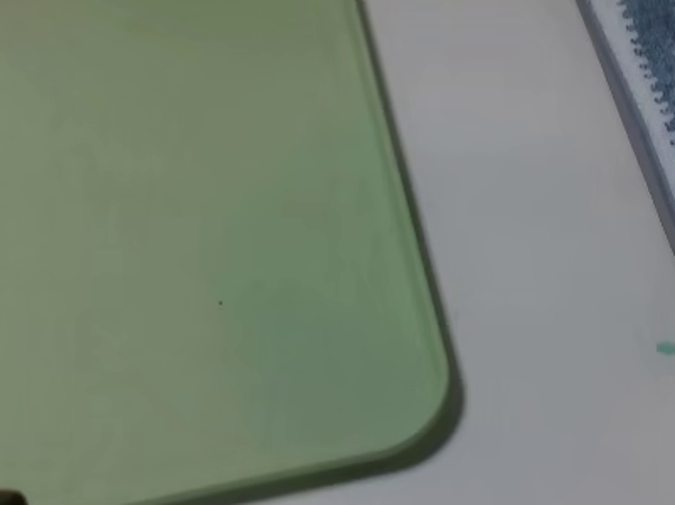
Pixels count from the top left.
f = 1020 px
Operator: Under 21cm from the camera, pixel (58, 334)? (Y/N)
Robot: N
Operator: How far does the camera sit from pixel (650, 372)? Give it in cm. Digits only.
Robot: 38.9
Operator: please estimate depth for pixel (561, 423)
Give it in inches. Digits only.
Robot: 14.9
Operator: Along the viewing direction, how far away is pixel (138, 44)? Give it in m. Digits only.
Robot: 0.523
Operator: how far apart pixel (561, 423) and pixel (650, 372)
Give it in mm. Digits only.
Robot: 42
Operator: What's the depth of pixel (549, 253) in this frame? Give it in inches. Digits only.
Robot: 16.8
